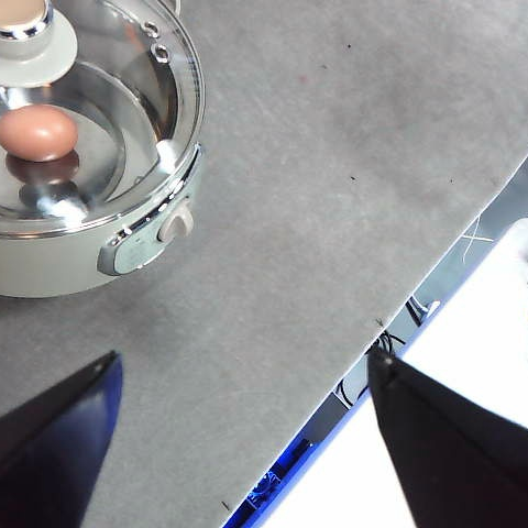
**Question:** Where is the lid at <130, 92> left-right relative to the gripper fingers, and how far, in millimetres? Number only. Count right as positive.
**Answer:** -101

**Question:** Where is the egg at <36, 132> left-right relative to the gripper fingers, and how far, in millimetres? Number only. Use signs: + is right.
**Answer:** -156

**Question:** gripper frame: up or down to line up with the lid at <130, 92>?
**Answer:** up

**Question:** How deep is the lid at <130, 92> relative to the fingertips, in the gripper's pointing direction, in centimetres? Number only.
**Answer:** 35.2

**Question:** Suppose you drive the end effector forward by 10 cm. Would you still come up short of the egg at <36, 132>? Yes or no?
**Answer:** yes

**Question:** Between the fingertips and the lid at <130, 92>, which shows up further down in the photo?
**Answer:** the fingertips

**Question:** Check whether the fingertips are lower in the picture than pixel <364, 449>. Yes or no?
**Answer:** no

